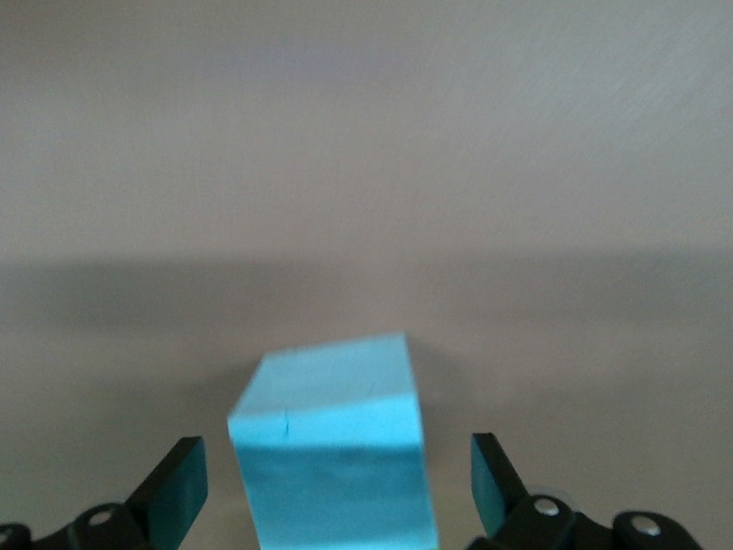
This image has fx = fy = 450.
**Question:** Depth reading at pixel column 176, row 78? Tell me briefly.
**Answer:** Depth: 17.8 cm.

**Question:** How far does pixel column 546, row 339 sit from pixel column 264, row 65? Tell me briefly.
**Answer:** Around 16.3 cm.

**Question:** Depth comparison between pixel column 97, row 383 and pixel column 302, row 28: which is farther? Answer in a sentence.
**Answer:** It would be pixel column 97, row 383.

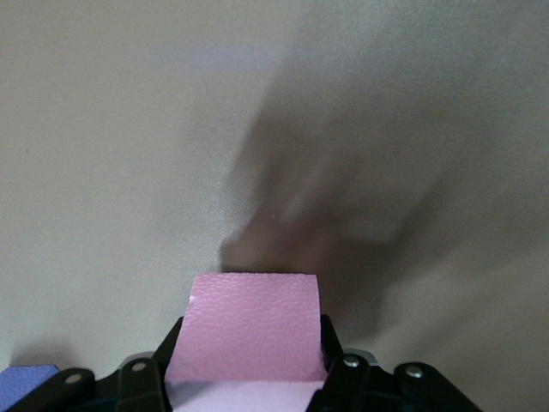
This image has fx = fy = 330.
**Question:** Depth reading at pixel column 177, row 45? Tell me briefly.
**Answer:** Depth: 13.1 cm.

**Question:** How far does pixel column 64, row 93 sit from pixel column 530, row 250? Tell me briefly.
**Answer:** Around 21.5 cm.

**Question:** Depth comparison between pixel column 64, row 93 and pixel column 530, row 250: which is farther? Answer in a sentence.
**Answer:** It would be pixel column 64, row 93.

